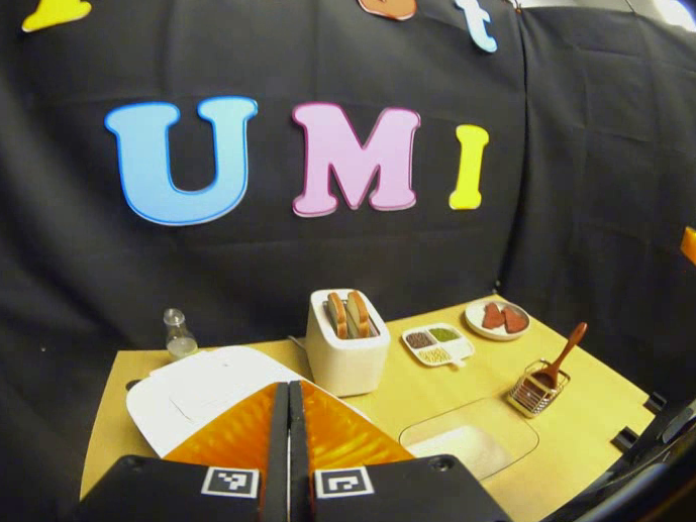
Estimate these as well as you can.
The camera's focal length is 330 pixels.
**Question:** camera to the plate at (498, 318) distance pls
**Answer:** 89.6 centimeters.

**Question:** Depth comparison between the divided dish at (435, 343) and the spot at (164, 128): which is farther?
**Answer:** The divided dish at (435, 343).

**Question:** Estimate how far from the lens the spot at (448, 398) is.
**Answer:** 60.9 centimeters.

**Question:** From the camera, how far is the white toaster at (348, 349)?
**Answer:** 55.2 centimeters.

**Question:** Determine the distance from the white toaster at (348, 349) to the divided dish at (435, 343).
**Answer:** 33.1 centimeters.

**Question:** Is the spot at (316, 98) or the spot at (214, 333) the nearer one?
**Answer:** The spot at (316, 98).

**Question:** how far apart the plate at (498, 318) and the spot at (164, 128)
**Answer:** 104.4 centimeters.

